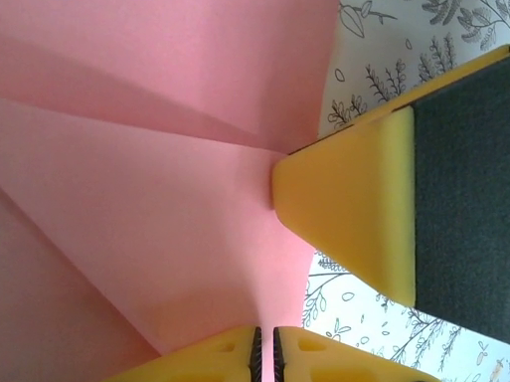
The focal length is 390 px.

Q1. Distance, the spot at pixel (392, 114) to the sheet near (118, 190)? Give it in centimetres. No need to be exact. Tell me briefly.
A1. Looks like 5 cm.

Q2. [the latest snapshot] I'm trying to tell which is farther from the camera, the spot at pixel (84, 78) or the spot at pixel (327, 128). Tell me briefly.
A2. The spot at pixel (327, 128).

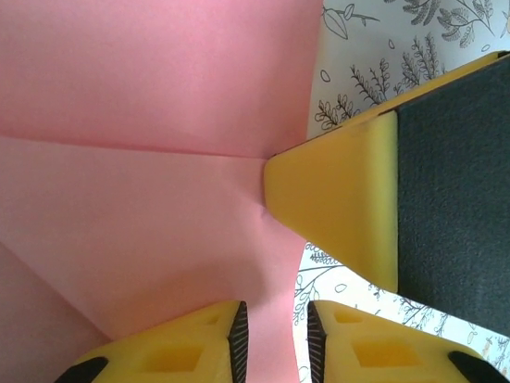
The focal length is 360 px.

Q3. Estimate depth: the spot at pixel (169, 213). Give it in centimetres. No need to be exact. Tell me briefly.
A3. 8 cm, roughly.

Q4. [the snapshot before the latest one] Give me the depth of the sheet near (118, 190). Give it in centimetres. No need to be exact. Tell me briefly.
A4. About 7 cm.

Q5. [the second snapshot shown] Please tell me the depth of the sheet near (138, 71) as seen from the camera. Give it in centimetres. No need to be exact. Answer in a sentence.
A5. I'd estimate 7 cm.

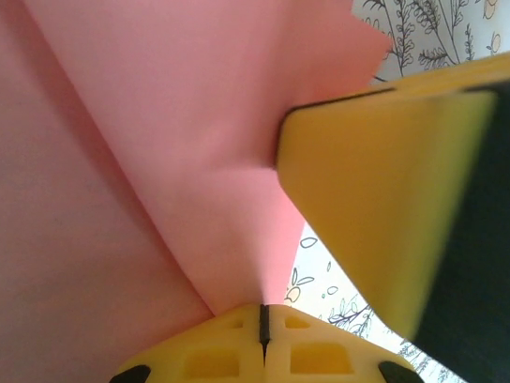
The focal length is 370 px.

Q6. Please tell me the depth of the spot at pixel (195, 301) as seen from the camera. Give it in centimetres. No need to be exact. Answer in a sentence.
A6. The camera is 8 cm from the spot at pixel (195, 301).

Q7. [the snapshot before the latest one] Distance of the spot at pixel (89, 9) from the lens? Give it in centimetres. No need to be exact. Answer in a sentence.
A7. That's 6 cm.

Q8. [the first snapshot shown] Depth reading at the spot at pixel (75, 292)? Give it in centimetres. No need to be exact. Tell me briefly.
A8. 7 cm.

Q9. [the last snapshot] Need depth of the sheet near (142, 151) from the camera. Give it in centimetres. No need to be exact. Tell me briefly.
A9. Somewhere near 6 cm.

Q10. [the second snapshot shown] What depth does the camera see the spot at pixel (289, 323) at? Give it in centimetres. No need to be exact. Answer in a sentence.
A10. I'd estimate 11 cm.

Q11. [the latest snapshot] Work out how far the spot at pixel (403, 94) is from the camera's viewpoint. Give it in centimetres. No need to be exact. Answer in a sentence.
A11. Its depth is about 5 cm.

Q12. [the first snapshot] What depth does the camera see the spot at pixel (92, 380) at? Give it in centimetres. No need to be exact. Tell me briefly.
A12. Looks like 8 cm.

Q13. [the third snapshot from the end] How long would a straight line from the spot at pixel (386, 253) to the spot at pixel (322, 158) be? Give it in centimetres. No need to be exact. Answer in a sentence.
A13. I get 2 cm.

